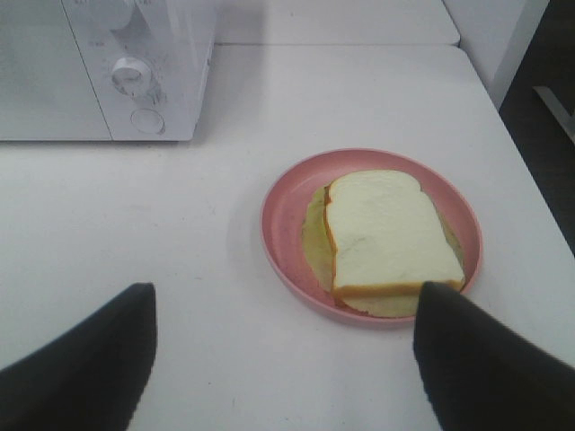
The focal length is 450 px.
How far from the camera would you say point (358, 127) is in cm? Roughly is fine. Point (358, 127) sits about 57 cm away.
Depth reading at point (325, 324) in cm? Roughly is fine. About 39 cm from the camera.
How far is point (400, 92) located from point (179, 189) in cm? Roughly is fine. Roughly 33 cm.
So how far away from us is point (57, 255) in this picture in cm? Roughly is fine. Somewhere near 44 cm.
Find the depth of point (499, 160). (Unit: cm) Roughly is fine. That's 54 cm.
